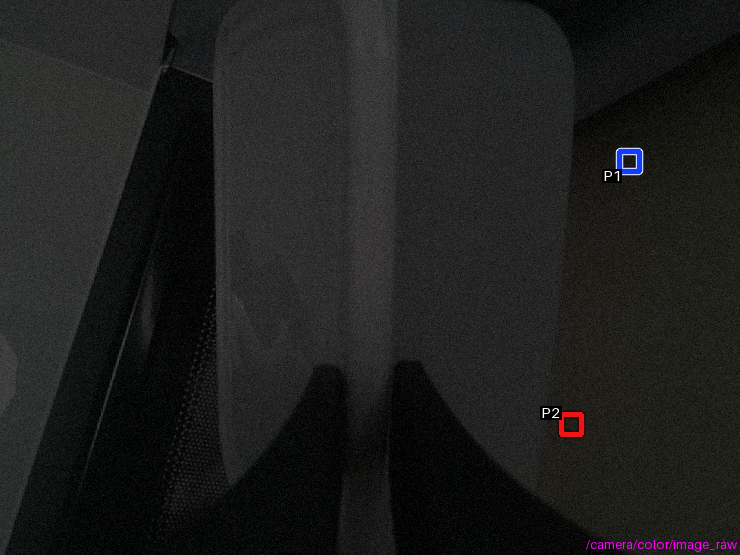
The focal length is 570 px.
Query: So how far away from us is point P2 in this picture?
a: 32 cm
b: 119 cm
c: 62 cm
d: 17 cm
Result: a: 32 cm
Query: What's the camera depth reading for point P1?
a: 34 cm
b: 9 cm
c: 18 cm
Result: a: 34 cm
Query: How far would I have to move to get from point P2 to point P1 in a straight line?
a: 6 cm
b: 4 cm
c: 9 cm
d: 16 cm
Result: d: 16 cm
